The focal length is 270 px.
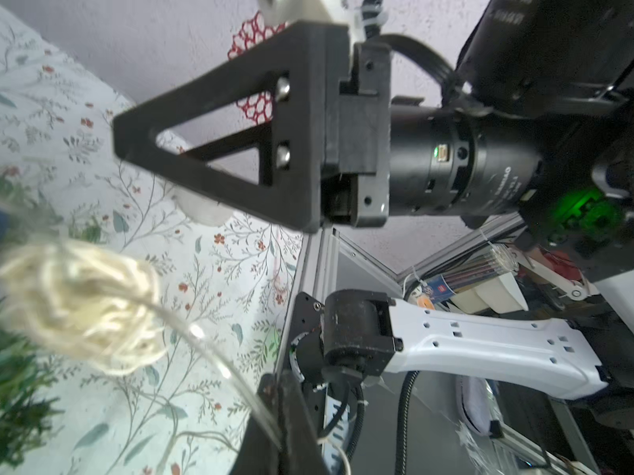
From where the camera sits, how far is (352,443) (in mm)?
347

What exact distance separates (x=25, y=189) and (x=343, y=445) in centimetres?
47.4

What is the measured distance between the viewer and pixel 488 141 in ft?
0.446

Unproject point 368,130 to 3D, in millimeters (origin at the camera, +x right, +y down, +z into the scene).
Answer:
(18, -37, 100)

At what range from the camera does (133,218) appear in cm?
31.9

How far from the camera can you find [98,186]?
309 mm

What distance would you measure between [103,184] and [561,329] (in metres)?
0.557

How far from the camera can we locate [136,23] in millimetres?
422

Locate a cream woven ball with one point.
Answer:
[83,303]

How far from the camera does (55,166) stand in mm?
286

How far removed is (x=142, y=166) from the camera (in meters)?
0.097

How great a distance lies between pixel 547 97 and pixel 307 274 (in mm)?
396

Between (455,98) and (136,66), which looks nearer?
(455,98)

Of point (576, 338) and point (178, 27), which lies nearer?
point (576, 338)

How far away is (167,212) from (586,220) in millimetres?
403

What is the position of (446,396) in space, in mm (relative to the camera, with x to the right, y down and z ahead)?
(247, 290, 555)

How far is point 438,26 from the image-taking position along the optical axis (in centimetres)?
39.9

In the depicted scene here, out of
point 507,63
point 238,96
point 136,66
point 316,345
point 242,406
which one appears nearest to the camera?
point 238,96
